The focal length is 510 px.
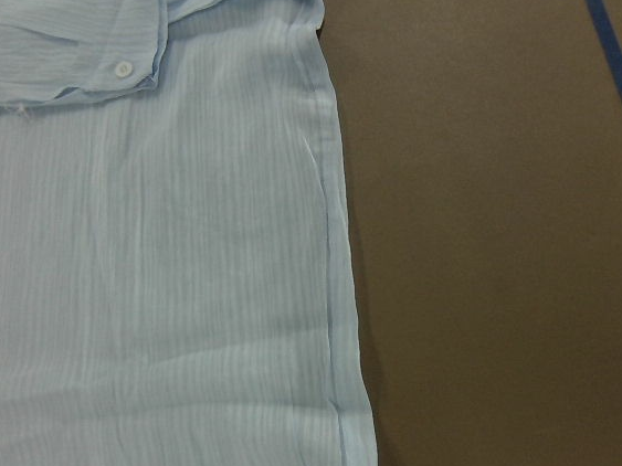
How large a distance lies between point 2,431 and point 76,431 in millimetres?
49

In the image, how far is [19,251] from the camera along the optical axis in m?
0.339

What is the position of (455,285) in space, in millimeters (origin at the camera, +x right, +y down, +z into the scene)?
(81, 29, 283)

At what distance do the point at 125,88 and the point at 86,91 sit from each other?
0.028 meters

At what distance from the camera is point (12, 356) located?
322 millimetres

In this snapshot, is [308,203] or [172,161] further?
[172,161]

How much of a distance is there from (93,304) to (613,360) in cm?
29.9

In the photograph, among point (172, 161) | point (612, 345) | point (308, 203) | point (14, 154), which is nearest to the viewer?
point (612, 345)

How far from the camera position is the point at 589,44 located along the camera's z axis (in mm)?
303

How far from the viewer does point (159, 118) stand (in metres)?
0.344

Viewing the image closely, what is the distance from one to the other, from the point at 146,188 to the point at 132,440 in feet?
0.500

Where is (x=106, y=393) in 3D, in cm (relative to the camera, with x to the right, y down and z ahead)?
(-12.0, 9.5, 30.3)

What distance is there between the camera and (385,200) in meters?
0.303

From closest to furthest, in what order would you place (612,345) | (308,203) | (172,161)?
(612,345), (308,203), (172,161)

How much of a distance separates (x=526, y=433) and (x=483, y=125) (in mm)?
174

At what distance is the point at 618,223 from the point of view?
0.900 feet

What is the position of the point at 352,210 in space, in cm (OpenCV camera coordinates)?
(2.5, -1.4, 30.5)

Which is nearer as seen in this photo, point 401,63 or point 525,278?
point 525,278

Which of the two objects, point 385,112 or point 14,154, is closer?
point 385,112

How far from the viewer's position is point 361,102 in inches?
12.67

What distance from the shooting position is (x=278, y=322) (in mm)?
295

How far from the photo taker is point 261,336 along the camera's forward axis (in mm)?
295

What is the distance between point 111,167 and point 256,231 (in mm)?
110
